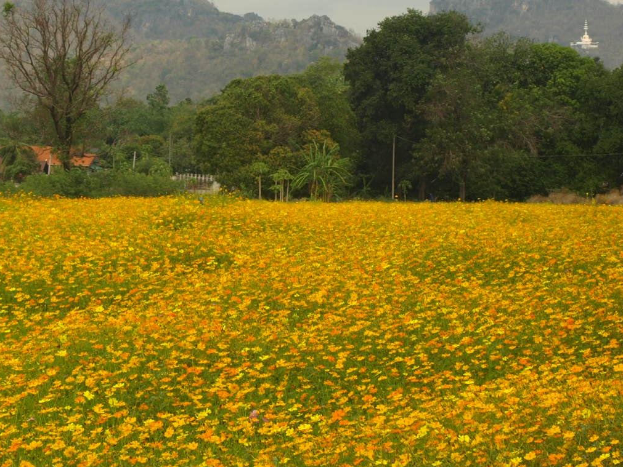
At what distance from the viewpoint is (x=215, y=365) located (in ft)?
26.1

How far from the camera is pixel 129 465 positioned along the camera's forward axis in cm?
598

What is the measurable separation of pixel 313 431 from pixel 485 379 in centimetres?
219

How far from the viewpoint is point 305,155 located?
41.3 meters

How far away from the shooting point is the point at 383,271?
1197cm

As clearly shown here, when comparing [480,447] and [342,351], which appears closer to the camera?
[480,447]

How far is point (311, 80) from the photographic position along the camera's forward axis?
2794 inches

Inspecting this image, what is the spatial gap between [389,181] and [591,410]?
43785 millimetres

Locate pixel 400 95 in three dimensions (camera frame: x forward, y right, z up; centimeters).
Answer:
(4704, 522, 814)

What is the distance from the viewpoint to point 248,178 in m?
42.1

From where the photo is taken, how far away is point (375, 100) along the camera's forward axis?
4834cm

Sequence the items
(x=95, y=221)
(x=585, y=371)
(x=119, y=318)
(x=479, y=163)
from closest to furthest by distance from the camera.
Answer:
(x=585, y=371)
(x=119, y=318)
(x=95, y=221)
(x=479, y=163)

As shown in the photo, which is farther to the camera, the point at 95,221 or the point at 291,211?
the point at 291,211

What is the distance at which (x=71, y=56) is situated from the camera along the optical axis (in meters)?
37.4

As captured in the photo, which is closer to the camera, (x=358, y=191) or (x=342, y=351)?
(x=342, y=351)

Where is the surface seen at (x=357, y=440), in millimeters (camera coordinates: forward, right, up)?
(6150, 351, -1576)

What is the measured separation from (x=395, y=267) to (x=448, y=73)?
37.6 metres

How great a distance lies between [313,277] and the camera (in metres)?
11.3

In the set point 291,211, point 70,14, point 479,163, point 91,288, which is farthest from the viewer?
point 479,163

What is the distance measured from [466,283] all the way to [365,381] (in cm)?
390

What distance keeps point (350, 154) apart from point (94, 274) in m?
35.1

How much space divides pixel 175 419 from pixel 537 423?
2.82 m

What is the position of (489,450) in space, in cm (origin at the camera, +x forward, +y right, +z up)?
(562, 123, -150)
